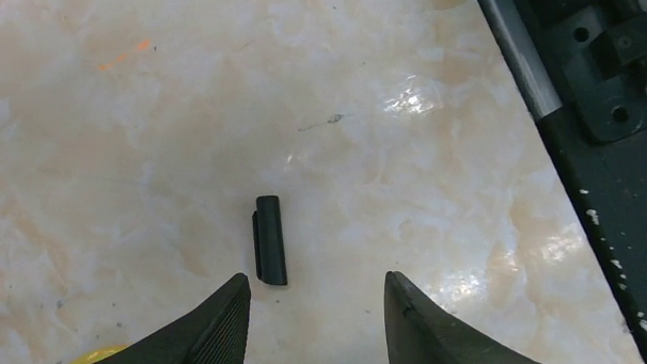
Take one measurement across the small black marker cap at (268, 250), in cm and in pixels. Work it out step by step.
True size ~ 4.3 cm
Edge pixels: (264, 195), (272, 286)
Size in the image = sqrt((272 - 264)**2 + (286 - 195)**2) = 91 px
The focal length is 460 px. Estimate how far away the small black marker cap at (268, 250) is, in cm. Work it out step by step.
Distance from the camera = focal length * true size / size in the image = 460 * 4.3 / 91 = 21.7 cm
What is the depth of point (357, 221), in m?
0.22
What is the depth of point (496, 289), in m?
0.21
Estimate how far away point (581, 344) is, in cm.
20.9
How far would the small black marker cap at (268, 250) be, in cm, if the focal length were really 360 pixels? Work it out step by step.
Distance from the camera = focal length * true size / size in the image = 360 * 4.3 / 91 = 17.0 cm
